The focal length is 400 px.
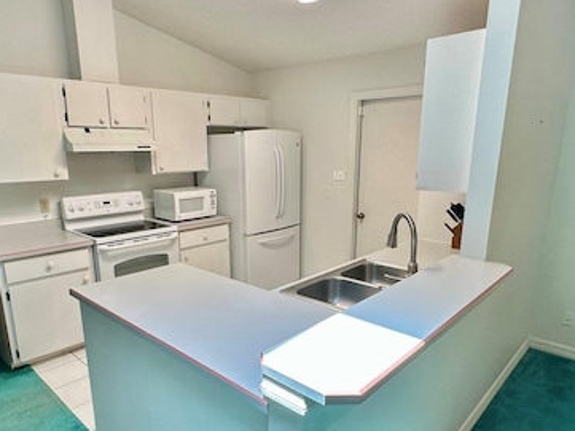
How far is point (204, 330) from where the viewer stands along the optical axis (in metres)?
1.31

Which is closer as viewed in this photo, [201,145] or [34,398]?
[34,398]

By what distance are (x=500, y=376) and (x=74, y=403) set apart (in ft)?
8.72

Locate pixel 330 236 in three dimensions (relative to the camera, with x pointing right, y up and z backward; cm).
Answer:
(42, -24, -419)

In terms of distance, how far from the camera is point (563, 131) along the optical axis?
9.31 ft

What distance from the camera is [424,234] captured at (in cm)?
342

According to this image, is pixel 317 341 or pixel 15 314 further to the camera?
pixel 15 314

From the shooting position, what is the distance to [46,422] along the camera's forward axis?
2.06 meters

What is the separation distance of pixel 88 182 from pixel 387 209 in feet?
8.80

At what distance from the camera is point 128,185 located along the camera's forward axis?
368 centimetres

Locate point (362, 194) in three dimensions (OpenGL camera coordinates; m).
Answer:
(0.70, 0.17, -3.93)

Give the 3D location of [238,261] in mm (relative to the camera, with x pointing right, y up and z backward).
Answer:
(-514, -486, -3938)

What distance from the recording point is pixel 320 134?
13.5 feet

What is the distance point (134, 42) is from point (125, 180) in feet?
3.98

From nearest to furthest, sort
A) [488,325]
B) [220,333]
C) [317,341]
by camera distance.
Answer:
[317,341] → [220,333] → [488,325]

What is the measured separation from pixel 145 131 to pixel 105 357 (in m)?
2.17

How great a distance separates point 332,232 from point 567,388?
228 cm

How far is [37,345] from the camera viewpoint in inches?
102

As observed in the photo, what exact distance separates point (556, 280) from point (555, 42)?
162 centimetres

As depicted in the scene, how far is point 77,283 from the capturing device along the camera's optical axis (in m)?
2.79

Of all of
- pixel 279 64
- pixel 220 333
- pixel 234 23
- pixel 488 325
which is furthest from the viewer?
pixel 279 64

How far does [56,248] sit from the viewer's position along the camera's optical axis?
2620 millimetres
